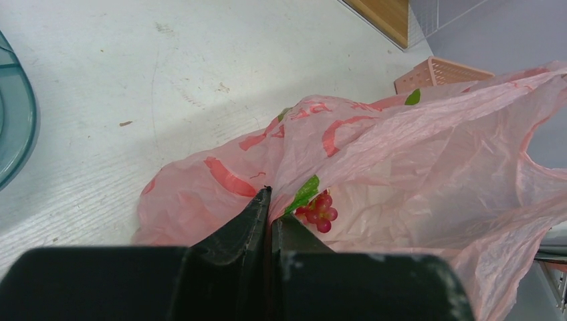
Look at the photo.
Query: Range to the surface at 324,75 in millimetres? A rough figure will do. Spell it out.
Result: Four hundred seventy-nine millimetres.
Query: Compute the depth of the surface at 245,67 in camera coordinates. Use millimetres. A rough figure will do. Spell it out.
Result: Three hundred ninety-seven millimetres.
Query: What is the distance between the camera and the surface at 261,216 in millimetres? A rough figure will do. Spell it out.
Result: One hundred six millimetres.
